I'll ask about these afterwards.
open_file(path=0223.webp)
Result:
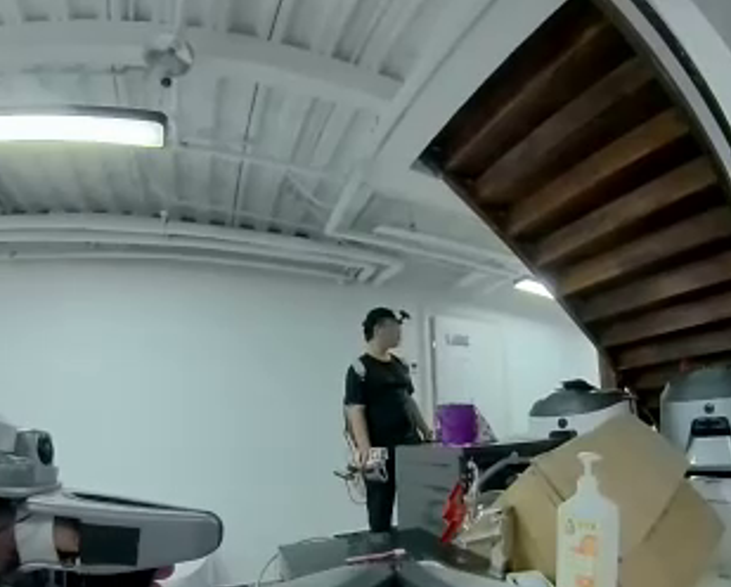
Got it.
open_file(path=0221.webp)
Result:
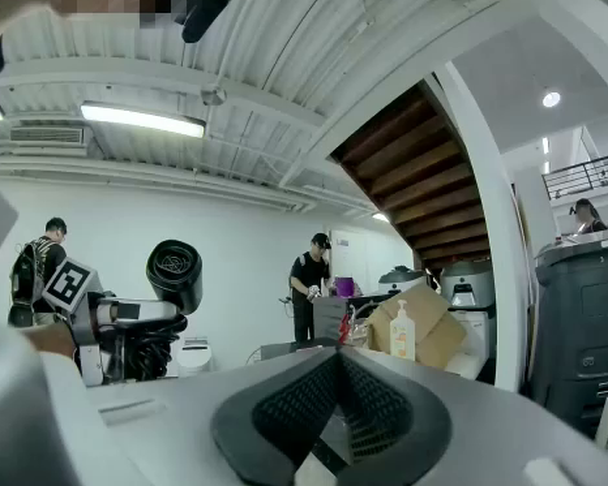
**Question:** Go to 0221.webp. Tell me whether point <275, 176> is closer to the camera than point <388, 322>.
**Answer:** No

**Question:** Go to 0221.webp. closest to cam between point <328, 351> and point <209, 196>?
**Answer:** point <328, 351>

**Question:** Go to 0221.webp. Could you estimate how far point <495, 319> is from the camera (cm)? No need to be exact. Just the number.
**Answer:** 105

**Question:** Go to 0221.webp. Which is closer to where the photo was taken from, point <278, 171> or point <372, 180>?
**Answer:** point <372, 180>

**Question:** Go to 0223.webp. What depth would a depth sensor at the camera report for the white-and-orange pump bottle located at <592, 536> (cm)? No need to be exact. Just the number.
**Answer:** 41

